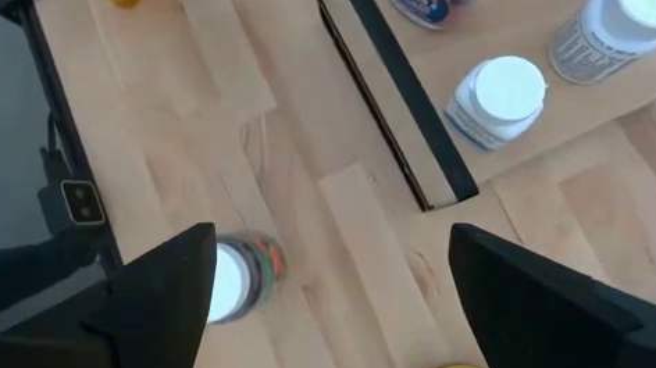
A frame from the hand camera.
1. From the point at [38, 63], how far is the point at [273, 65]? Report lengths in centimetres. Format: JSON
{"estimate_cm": 25.6}
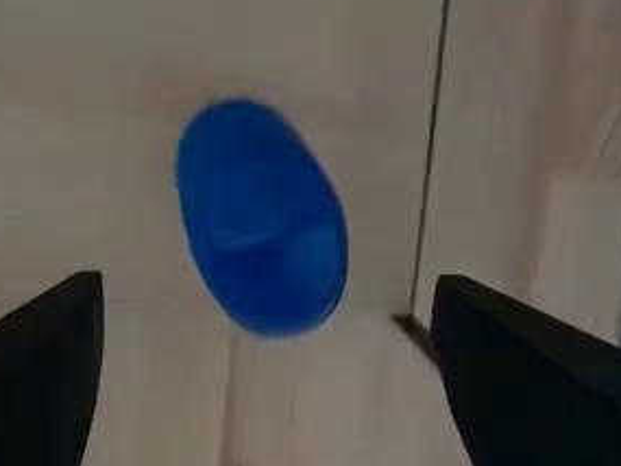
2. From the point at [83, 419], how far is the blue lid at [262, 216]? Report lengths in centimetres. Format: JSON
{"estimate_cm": 9.1}
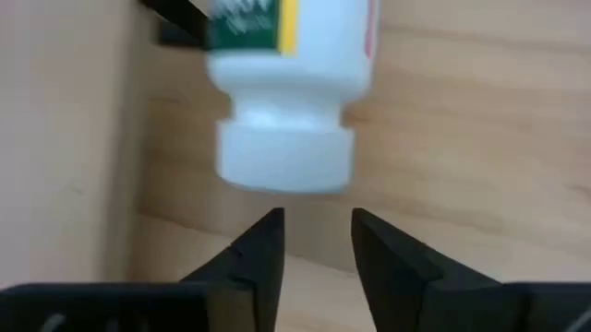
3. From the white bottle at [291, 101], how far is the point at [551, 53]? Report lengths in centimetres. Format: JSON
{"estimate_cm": 10.0}
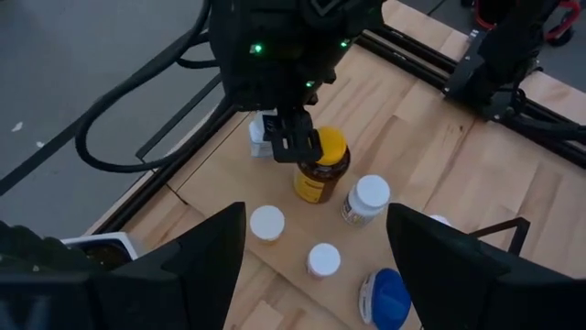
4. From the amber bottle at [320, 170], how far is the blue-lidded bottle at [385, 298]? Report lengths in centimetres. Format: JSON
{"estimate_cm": 16.2}
